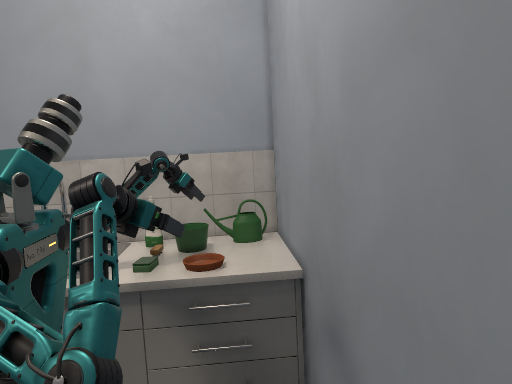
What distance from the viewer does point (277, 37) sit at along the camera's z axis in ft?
5.134

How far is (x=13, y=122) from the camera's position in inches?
69.79

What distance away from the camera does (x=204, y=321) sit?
1.340 m

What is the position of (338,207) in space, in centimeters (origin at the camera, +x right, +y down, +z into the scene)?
(18.0, 3.4, 85.7)

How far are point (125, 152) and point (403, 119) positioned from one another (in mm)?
1532

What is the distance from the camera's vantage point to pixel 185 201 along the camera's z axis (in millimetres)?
1865

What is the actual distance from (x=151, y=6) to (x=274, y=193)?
3.350 feet

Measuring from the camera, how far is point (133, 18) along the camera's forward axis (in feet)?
5.806

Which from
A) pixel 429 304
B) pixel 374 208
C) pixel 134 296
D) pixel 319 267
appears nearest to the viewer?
pixel 429 304

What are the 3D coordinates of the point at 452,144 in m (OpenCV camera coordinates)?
(0.209, -0.050, 0.417)

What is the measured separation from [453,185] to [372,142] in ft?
0.763

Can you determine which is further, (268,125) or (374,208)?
(268,125)

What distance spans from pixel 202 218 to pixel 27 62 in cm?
104.7

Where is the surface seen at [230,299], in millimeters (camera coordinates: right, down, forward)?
(-87, 367, 1339)

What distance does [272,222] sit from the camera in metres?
1.910

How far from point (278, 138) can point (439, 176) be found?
128.9 centimetres

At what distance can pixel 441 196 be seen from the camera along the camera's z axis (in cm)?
44.4

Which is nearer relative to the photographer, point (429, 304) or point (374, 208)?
point (429, 304)

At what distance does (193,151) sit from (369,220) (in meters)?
1.298

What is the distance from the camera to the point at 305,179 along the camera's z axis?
1.190 metres

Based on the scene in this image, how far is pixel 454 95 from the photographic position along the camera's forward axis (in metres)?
0.408

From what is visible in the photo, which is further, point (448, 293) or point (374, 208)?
point (374, 208)

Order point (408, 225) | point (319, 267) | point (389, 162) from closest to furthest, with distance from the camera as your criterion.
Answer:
1. point (408, 225)
2. point (389, 162)
3. point (319, 267)
